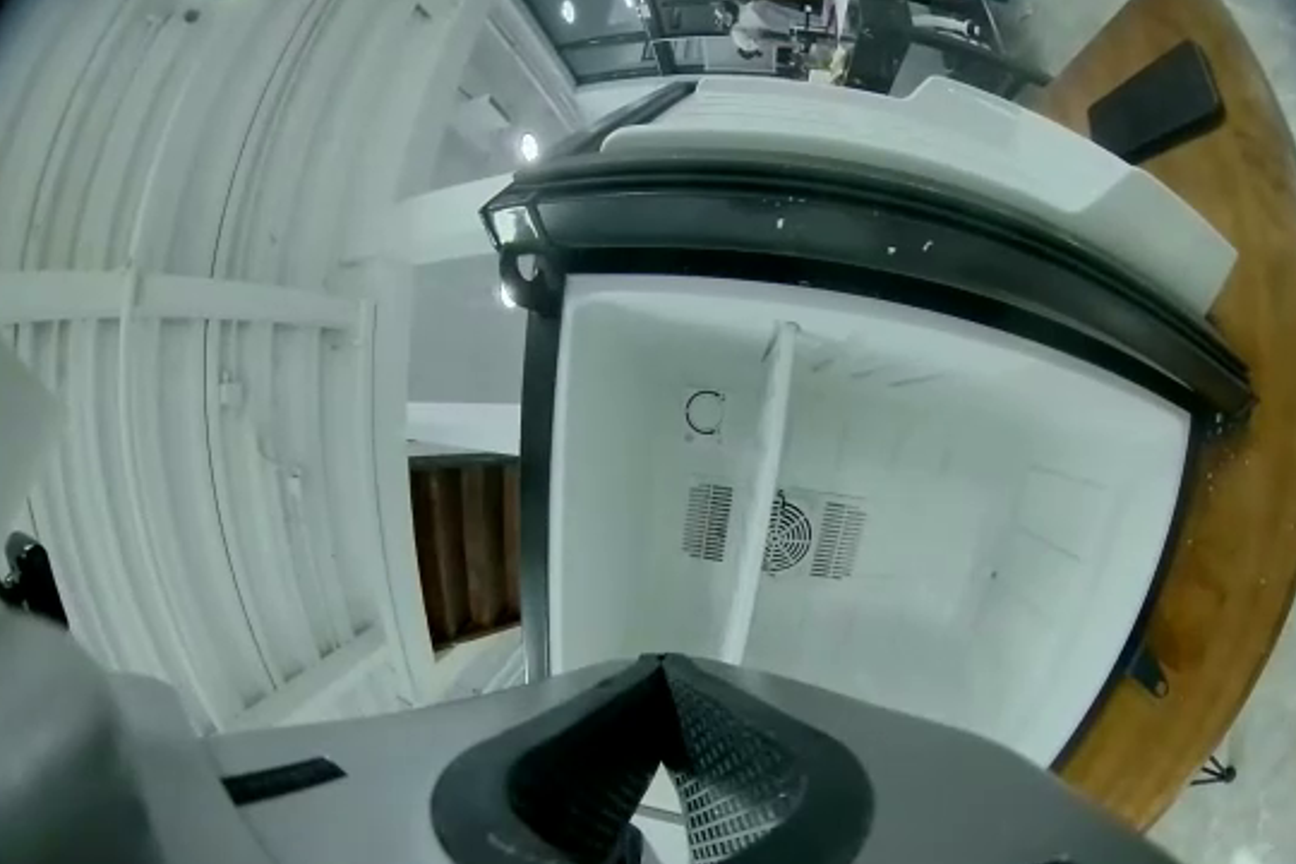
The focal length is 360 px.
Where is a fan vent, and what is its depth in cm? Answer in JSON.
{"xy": [706, 531], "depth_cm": 39.5}
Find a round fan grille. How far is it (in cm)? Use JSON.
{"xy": [786, 526], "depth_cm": 37.4}
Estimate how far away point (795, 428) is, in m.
0.355
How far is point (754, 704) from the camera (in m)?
0.076
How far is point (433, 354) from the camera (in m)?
2.069
